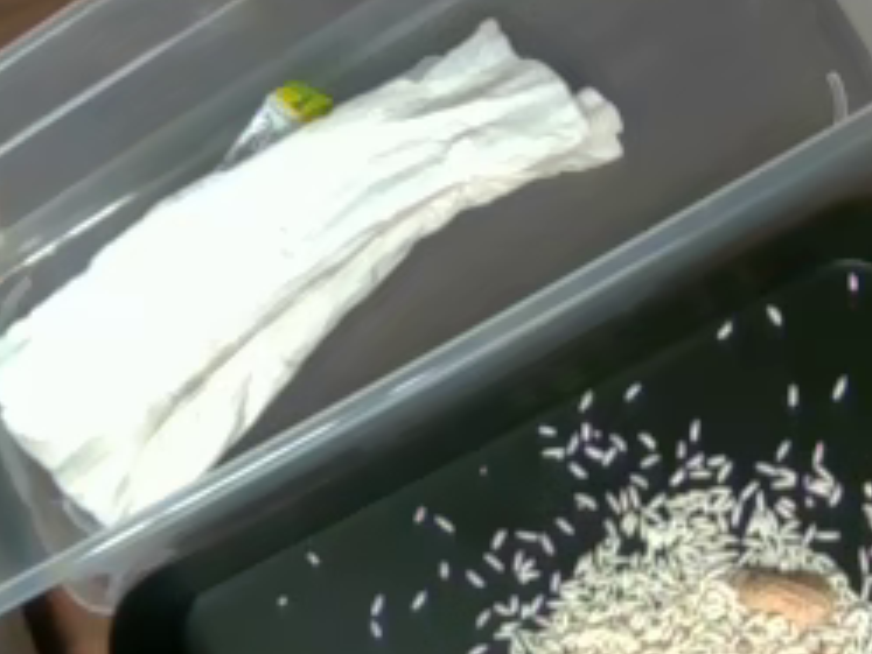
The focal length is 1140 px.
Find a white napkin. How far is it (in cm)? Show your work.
Pixel: (152, 358)
Endpoints: (31, 453), (540, 64)
Size in pixels = sqrt((540 - 31)**2 + (453 - 64)**2) = 641 px
Real size ~ 19.5 cm
Distance from the camera = focal length * real size / size in pixels = 1140 * 19.5 / 641 = 34.7 cm
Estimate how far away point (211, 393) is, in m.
0.353
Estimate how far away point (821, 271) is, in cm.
33.8
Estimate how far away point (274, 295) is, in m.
0.342
